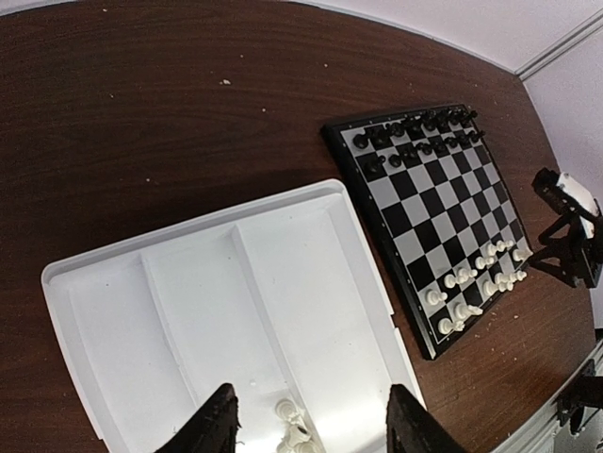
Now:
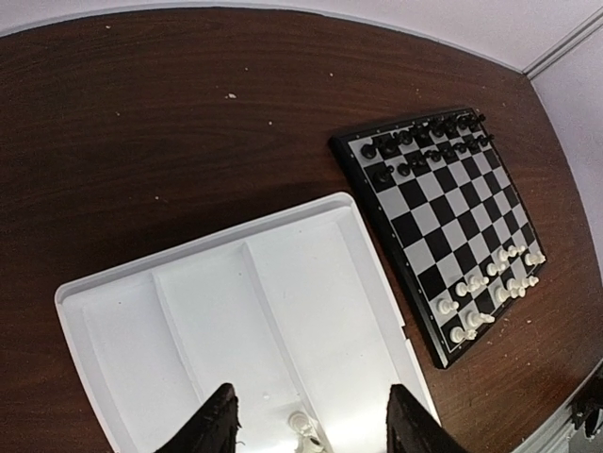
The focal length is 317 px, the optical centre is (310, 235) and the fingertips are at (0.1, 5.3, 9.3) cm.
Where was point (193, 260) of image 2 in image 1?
[182, 242]
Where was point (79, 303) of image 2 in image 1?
[66, 283]
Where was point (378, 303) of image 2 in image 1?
[367, 292]
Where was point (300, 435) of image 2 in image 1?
[288, 423]
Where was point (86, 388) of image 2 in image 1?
[70, 370]
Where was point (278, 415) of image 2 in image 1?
[265, 403]
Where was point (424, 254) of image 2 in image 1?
[413, 244]
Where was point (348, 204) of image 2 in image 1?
[339, 191]
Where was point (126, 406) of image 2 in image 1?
[111, 390]
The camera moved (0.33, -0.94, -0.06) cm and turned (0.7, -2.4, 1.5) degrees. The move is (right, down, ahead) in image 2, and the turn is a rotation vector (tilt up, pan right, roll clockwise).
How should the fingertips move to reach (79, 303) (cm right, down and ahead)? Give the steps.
Match in image 1: (66, 283)
Lens distortion: too large to triangulate
Estimated depth ≈ 21.6 cm
Right of the camera ≈ -19.5 cm
Down from the camera ≈ 5.7 cm
Offset = (right, down, depth) − fingertips = (-19.5, 5.7, 21.6) − (0.1, 5.3, 9.3) = (-19.6, 0.4, 12.3) cm
Would the fingertips close on that exact spot? no
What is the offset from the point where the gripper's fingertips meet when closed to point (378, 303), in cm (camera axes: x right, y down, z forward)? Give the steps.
Match in image 1: (367, 292)
Lens distortion: small
Without the rotation = (367, 292) rotated by (-0.7, 2.4, -1.5) degrees = (383, 295)
Shift in y = 295 − 303 = -8 px, too small to triangulate
Estimated depth ≈ 29.1 cm
Right of the camera ≈ 6.4 cm
Down from the camera ≈ 6.4 cm
Offset = (right, down, depth) − fingertips = (6.4, 6.4, 29.1) − (0.1, 5.3, 9.3) = (6.3, 1.1, 19.8) cm
Would the fingertips close on that exact spot? no
